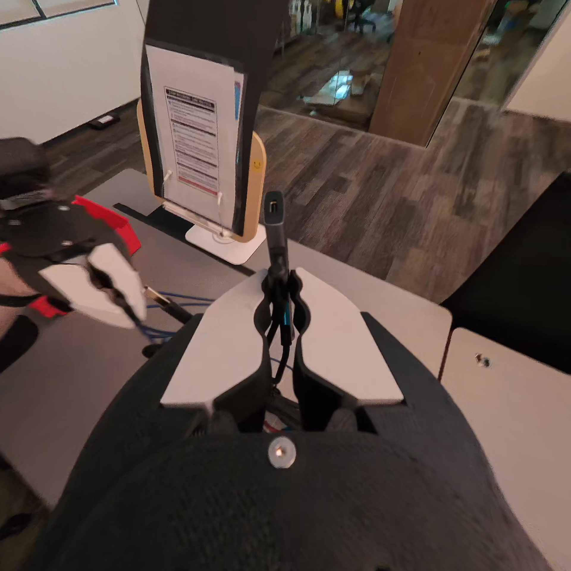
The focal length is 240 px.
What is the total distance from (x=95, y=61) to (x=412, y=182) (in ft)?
10.673

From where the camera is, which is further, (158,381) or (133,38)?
(133,38)

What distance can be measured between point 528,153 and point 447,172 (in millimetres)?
924

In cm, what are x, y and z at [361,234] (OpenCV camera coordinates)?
(54.5, -36.7, 172.4)

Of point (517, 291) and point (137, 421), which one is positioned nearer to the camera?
point (137, 421)

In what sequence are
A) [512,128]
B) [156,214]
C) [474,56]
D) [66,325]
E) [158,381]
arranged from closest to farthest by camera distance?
[158,381]
[66,325]
[156,214]
[512,128]
[474,56]

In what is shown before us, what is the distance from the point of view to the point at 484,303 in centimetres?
68.1

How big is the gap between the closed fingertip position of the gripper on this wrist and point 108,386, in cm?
58.3

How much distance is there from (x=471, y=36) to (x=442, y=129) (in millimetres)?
925

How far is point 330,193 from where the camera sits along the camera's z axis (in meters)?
1.962

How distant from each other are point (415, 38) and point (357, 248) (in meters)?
1.692

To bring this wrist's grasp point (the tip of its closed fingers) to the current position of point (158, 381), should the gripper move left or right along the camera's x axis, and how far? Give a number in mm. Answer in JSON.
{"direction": "left", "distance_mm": 35}

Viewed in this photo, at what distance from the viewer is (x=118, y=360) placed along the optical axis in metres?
0.551

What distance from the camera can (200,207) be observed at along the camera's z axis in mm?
577

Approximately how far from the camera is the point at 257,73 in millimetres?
382

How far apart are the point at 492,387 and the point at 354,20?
6.420 metres

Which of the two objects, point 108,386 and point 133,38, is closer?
point 108,386

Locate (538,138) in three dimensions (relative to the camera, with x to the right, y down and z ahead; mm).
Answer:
(2541, -1479, 2410)

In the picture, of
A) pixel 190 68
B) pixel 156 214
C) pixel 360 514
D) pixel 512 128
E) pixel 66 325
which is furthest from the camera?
pixel 512 128

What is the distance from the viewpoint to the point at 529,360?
22.86 inches

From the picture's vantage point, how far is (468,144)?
2.347 m

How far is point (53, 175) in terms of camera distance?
2091mm

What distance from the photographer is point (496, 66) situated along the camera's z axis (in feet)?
11.277

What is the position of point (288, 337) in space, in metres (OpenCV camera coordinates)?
(0.002, 0.030, 0.139)

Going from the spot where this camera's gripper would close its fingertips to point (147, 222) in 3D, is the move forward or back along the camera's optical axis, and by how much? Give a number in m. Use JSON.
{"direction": "forward", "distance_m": 0.636}

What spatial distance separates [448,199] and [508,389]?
1.842 m

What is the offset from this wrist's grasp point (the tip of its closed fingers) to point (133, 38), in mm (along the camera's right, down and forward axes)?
(-1617, -2611, 2398)
